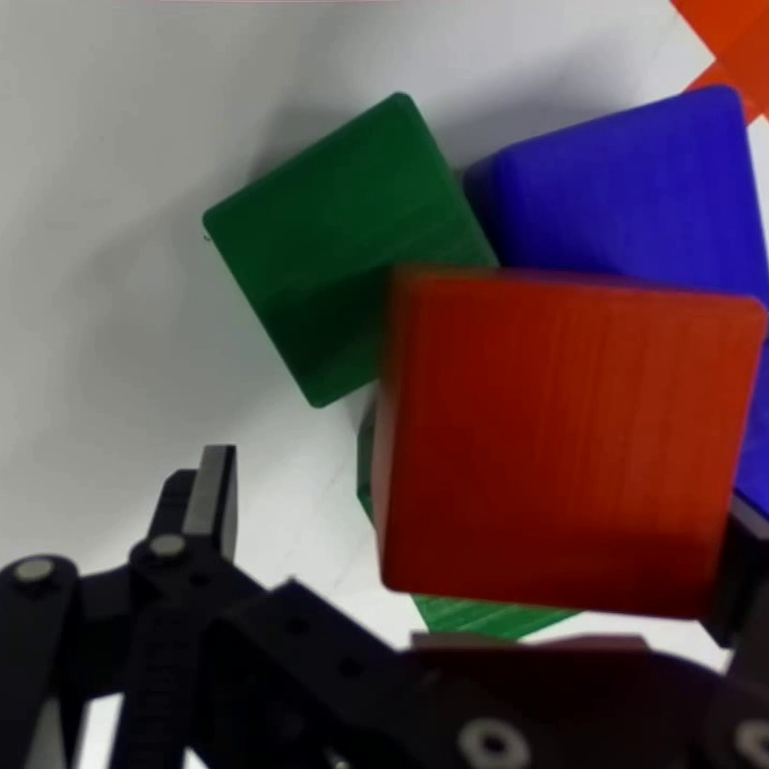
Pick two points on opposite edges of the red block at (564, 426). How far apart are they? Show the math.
Actual size ≈ 5.0 cm
Edge pixels: (546, 605), (581, 276)
Apparent size = √((581 − 546)² + (605 − 276)²) = 331 px
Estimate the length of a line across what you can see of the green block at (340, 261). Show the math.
Actual size ≈ 4.9 cm
Edge pixels: (255, 313), (460, 190)
Apparent size = √((460 − 255)² + (313 − 190)²) = 239 px
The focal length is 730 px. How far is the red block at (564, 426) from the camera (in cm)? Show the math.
Distance from the camera = focal length × actual size ÷ apparent size = 730 × 5.0 ÷ 331 = 11.0 cm
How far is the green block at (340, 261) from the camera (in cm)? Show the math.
Distance from the camera = focal length × actual size ÷ apparent size = 730 × 4.9 ÷ 239 = 15.0 cm
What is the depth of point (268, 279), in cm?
15.5
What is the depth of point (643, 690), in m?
0.083
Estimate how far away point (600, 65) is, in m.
0.186
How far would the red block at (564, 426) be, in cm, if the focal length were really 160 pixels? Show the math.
Distance from the camera = focal length × actual size ÷ apparent size = 160 × 5.0 ÷ 331 = 2.4 cm
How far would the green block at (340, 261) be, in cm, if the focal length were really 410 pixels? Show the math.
Distance from the camera = focal length × actual size ÷ apparent size = 410 × 4.9 ÷ 239 = 8.4 cm
